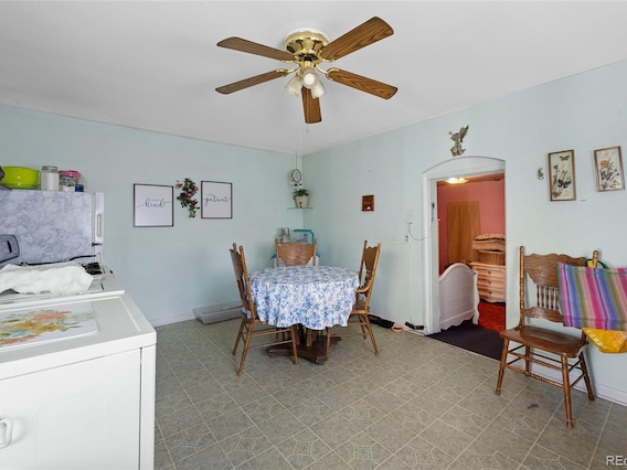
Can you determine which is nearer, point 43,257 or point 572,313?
point 572,313

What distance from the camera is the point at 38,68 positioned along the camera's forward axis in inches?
94.6

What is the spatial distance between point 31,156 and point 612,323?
5.08 metres

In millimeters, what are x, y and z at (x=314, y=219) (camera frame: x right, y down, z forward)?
(18, -260, 4991)

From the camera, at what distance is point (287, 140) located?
4349mm

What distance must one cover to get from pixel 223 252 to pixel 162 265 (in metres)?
0.80

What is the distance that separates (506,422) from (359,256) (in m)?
2.57

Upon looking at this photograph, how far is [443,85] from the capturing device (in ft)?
8.39

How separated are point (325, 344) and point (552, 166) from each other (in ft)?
8.29

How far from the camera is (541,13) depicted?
166 cm

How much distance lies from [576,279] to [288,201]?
3839mm

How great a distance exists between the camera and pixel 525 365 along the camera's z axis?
2479mm

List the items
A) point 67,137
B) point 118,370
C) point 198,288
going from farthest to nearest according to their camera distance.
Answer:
point 198,288, point 67,137, point 118,370

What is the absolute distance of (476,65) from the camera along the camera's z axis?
2.23 m

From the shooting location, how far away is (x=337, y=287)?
105 inches

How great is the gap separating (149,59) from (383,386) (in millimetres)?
2982

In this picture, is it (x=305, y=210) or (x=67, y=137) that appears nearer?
(x=67, y=137)

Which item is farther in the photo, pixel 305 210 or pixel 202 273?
pixel 305 210

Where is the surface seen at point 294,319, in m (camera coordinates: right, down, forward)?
(-0.16, 0.72, 2.61)

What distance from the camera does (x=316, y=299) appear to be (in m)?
2.60

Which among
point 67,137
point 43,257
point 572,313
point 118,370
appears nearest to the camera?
point 118,370

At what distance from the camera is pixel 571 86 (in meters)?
2.30

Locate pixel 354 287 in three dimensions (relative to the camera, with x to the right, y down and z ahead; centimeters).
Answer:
(38, 48, 275)
